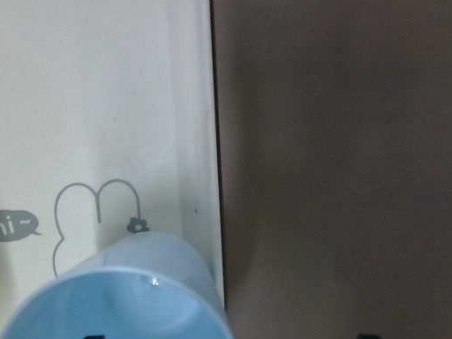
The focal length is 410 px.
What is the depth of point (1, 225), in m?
0.200
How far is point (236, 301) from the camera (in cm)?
20.7
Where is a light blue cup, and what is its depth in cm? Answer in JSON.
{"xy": [145, 292], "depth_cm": 20.1}
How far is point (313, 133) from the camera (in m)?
0.191
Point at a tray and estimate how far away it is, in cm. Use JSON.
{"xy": [66, 107], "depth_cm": 19.0}
